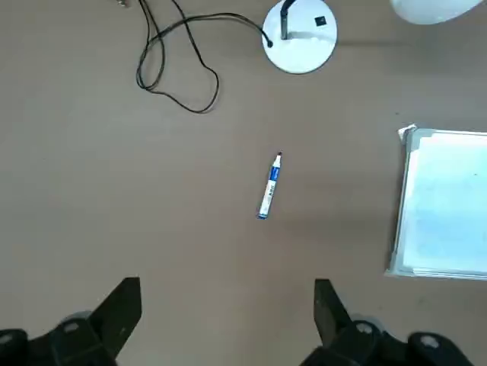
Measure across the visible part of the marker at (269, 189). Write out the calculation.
Physical size ≈ 13.7 cm
Endpoints: (261, 218), (280, 152)
Size in the image = sqrt((280 - 261)^2 + (218 - 152)^2) = 69 px
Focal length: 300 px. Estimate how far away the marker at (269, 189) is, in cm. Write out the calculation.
Depth = focal length * physical size / size in the image = 300 * 13.7 / 69 = 59.6 cm
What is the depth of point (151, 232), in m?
0.62
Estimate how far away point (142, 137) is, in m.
0.59
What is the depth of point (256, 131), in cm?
58.5
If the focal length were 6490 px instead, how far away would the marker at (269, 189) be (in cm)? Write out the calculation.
Depth = focal length * physical size / size in the image = 6490 * 13.7 / 69 = 1288.6 cm
